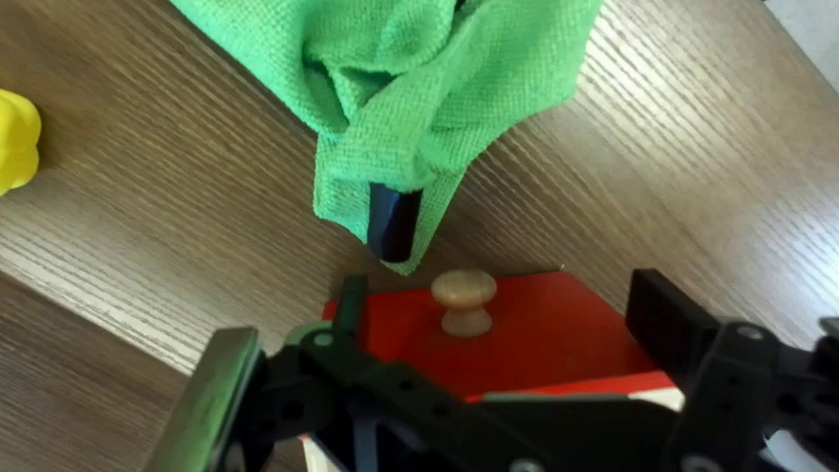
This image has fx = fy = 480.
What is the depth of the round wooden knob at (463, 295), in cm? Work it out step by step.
True size ≈ 2.5 cm
Endpoints: (463, 270), (463, 336)
Size in the image = 336 - 270 = 66 px
Depth = focal length * true size / size in the image = 480 * 2.5 / 66 = 18.2 cm
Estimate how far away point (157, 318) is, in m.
0.230
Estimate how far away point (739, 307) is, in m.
0.251
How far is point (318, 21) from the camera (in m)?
0.170
